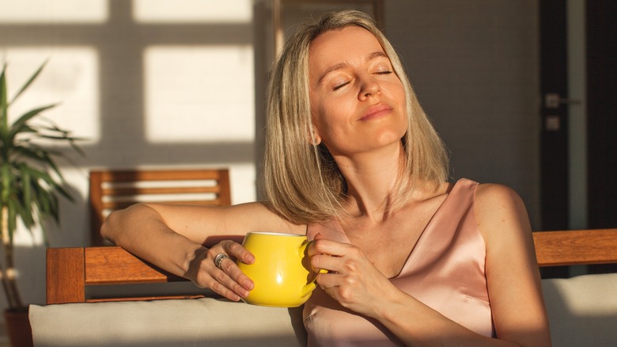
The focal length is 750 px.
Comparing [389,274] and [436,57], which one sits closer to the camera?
[389,274]

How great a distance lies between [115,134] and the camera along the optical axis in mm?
4273

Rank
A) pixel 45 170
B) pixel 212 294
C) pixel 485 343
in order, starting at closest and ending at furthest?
pixel 485 343 < pixel 212 294 < pixel 45 170

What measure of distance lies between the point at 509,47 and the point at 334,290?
151 inches

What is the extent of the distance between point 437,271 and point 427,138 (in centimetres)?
34

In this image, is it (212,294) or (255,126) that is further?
(255,126)

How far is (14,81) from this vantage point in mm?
4188

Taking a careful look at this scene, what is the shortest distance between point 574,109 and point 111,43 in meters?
2.67

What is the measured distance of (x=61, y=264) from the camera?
4.45 ft

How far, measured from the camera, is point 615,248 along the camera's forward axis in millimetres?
1480

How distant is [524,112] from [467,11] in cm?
72

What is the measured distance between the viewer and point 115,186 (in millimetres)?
4246

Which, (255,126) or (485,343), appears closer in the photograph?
(485,343)

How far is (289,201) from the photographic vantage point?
1.57 m

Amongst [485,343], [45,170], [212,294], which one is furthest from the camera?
[45,170]

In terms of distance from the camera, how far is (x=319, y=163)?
1.66 m

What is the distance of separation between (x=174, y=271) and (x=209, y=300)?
84 millimetres

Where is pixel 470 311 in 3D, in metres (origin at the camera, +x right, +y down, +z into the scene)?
(0.28, 0.24, 1.31)

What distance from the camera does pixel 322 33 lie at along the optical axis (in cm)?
154

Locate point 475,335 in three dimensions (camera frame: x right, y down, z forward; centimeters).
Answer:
(27, 26, 122)

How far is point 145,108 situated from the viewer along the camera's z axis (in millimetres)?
4293

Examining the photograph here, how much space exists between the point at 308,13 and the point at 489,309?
10.9ft

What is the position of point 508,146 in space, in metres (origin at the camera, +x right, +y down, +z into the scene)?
(1.24, -0.17, 4.66)
